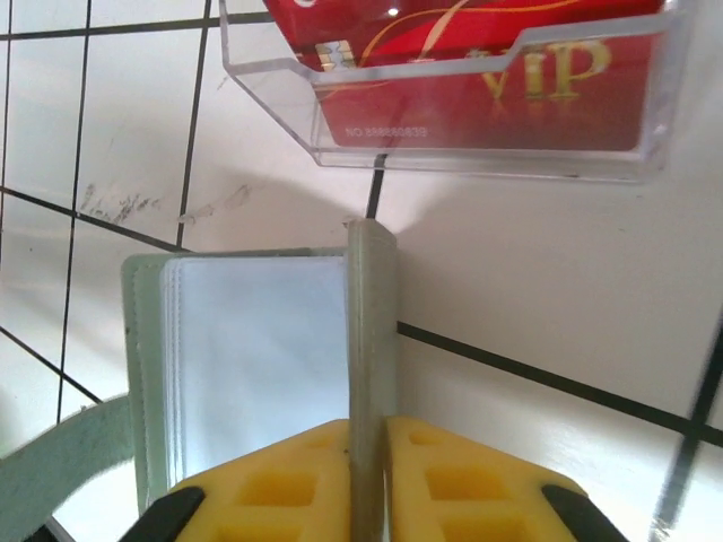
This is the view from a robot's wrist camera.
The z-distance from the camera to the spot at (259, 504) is 6.6cm.
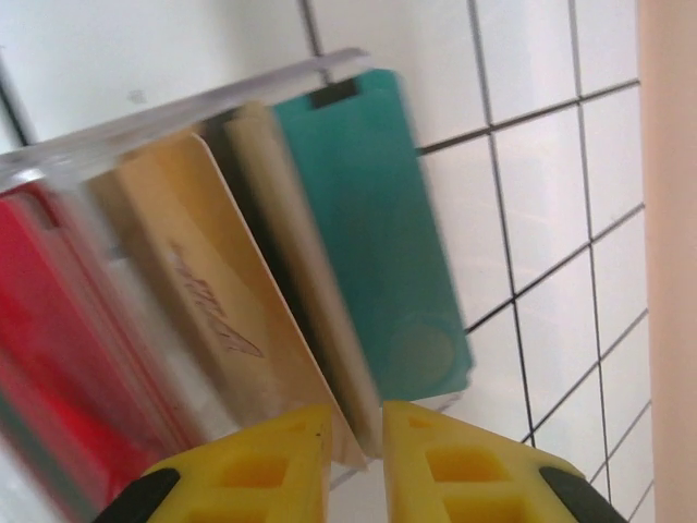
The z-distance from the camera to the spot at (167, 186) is 9.0cm.
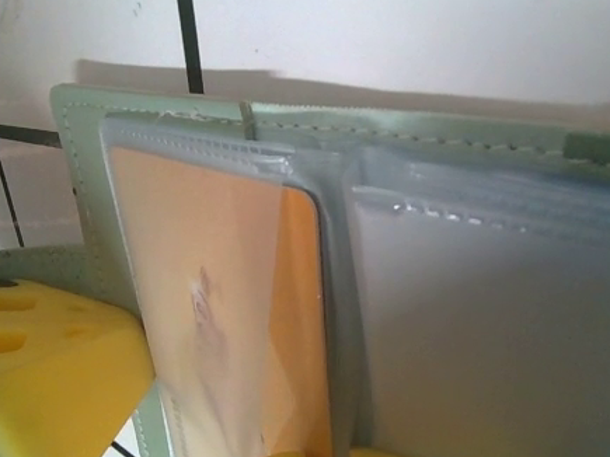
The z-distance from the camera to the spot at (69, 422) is 10.6cm.
